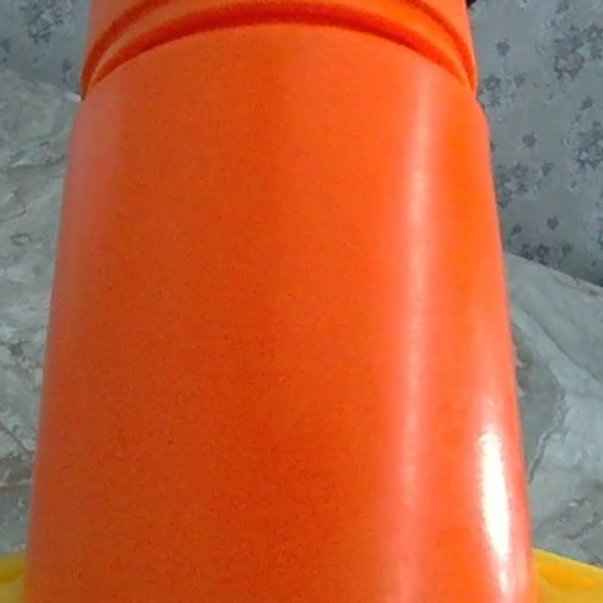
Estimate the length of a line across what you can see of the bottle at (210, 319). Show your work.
Actual size ~ 4.6 cm
Edges: (51, 319), (506, 319)
Size in pixels = 506 - 51 = 455 px
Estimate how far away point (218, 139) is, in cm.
6.4
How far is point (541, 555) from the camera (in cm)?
8.0
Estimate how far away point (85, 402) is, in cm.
6.2
